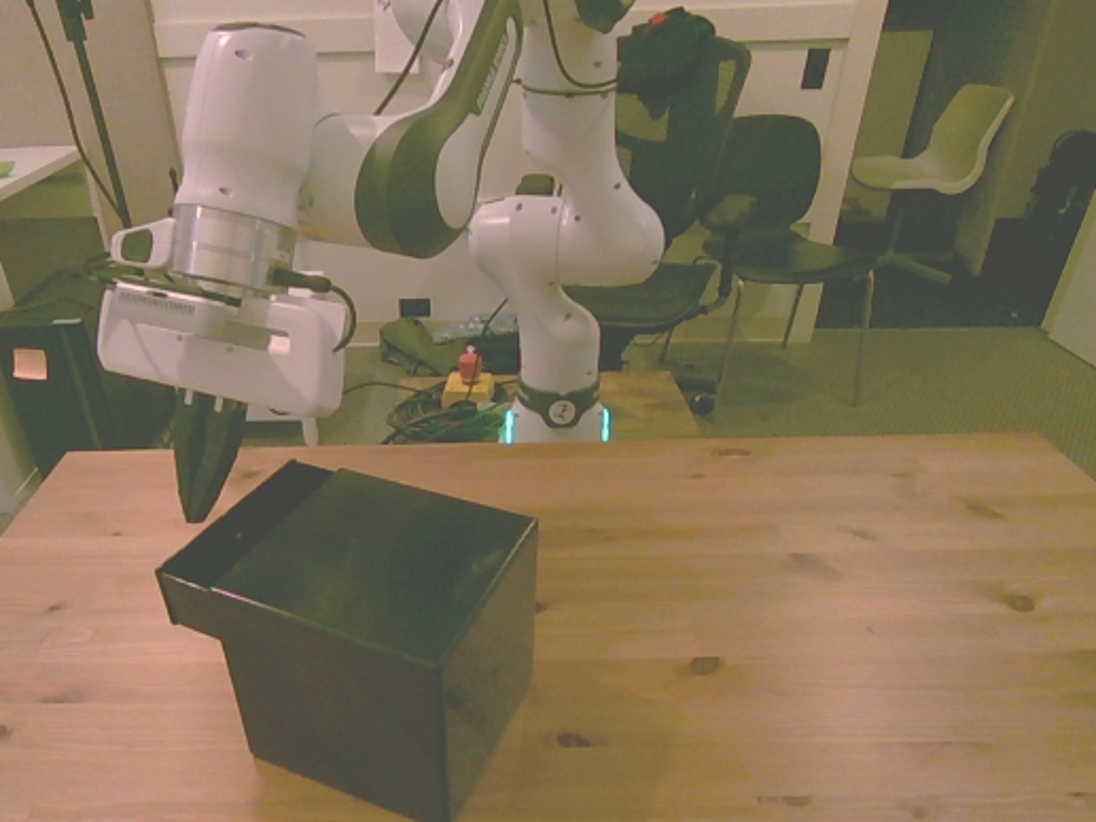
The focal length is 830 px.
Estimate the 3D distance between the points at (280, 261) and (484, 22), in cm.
25.1
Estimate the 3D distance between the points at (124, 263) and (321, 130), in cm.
17.4
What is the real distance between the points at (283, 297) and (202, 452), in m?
0.130
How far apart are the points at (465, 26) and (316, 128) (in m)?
0.143
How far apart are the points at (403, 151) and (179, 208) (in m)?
0.158
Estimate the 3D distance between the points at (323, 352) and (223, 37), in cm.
21.3
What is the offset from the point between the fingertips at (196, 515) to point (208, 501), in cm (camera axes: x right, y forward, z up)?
1.2, -0.7, 1.1
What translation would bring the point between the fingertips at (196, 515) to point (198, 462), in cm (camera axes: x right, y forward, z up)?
0.7, -1.8, 3.9
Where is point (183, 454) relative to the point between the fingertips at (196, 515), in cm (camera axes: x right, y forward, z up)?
-0.5, -1.4, 4.6
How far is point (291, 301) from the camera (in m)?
0.561
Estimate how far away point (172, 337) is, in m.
0.600
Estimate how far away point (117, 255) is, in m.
0.595
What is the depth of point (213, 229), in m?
0.551
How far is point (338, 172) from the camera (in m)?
0.592
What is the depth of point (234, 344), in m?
0.581
